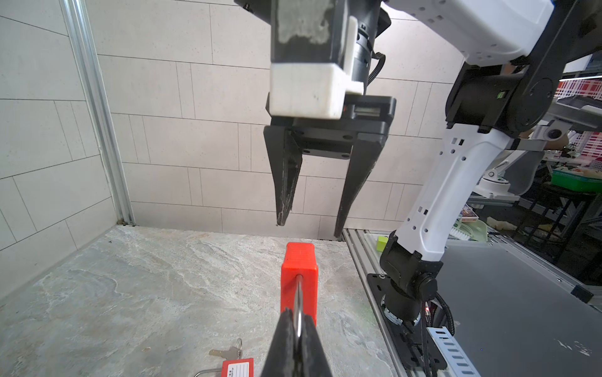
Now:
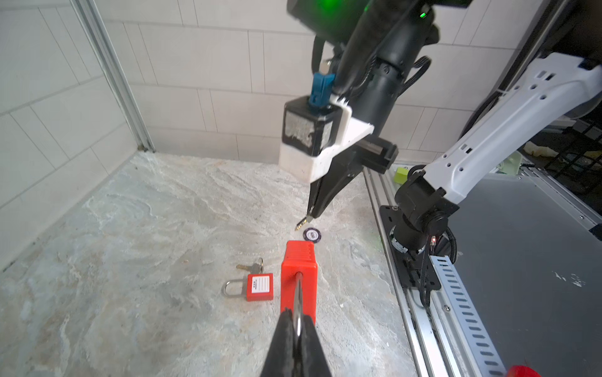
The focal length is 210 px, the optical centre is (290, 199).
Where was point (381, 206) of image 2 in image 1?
[368, 275]
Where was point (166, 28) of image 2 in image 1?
[167, 119]
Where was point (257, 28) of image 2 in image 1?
[246, 120]
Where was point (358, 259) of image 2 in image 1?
[351, 336]
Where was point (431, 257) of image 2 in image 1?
[428, 329]
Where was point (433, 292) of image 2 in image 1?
[440, 373]
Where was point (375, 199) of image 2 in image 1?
[361, 267]
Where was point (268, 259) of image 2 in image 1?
[248, 341]
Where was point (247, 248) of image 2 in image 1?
[225, 328]
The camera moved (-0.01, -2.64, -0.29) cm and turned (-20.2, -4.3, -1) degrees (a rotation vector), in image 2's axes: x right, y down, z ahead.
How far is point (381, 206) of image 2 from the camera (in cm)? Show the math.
In image 1: (368, 275)
Lens distortion: small
With the camera's turn undone = (368, 275) rotated by (20.2, 4.3, 1) degrees = (380, 200)
Shift in y = 200 - 206 = -6 px, too small to triangulate
Depth ≈ 52.6 cm
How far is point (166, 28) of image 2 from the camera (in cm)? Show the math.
In image 1: (167, 119)
Lens distortion: small, but non-square pixels can throw off triangulation
Depth ≈ 51.9 cm
